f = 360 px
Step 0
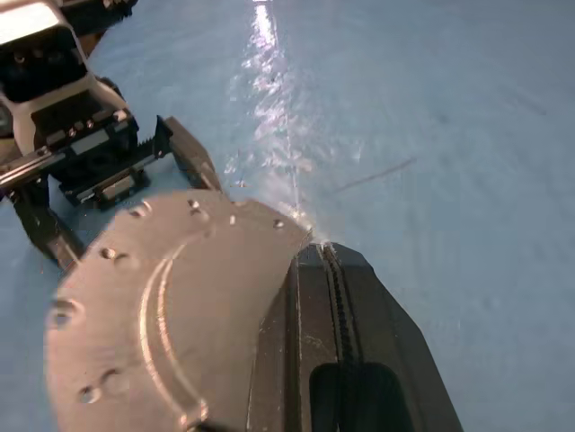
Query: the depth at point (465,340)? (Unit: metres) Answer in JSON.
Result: {"value_m": 0.159}
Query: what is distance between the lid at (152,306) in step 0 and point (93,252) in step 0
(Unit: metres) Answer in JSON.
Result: {"value_m": 0.026}
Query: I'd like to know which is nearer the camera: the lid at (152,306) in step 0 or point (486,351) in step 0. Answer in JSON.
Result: {"value": "lid at (152,306) in step 0"}
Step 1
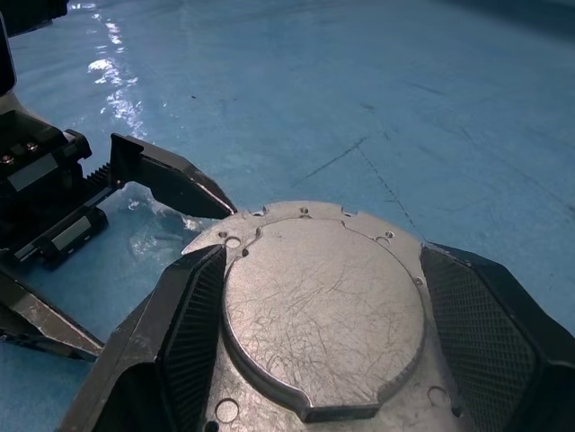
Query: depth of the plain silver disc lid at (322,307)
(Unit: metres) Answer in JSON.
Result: {"value_m": 0.092}
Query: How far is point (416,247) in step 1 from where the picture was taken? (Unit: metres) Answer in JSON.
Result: {"value_m": 0.117}
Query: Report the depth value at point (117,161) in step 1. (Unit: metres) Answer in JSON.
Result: {"value_m": 0.176}
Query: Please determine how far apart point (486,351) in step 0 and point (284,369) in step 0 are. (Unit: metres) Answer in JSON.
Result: {"value_m": 0.134}
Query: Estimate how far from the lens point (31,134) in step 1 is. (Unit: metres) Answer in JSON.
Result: {"value_m": 0.145}
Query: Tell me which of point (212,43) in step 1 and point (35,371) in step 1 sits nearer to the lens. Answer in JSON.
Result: {"value": "point (35,371) in step 1"}
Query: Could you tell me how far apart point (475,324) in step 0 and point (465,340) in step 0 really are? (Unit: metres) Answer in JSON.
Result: {"value_m": 0.010}
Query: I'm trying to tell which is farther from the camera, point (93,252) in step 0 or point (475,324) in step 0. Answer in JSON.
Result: {"value": "point (475,324) in step 0"}
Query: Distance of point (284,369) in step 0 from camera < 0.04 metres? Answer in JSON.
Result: {"value": false}
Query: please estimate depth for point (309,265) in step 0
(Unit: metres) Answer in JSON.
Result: {"value_m": 0.081}
